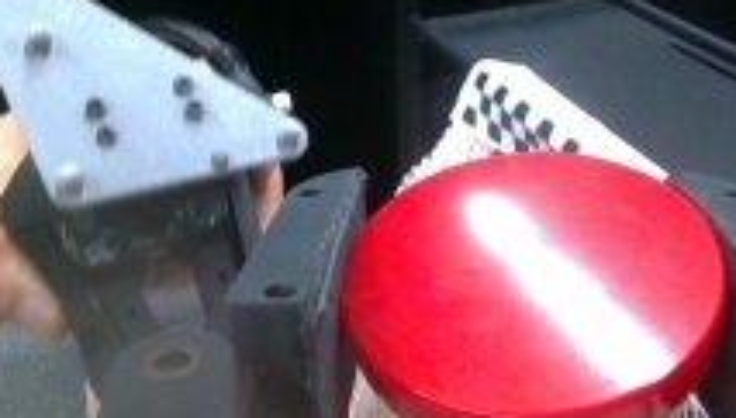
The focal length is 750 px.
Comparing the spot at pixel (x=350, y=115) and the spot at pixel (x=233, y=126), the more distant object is the spot at pixel (x=350, y=115).
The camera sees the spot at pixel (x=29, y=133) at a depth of 0.187m.
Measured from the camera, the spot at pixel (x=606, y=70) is 0.331m away.
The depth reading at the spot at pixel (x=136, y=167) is 0.196m.
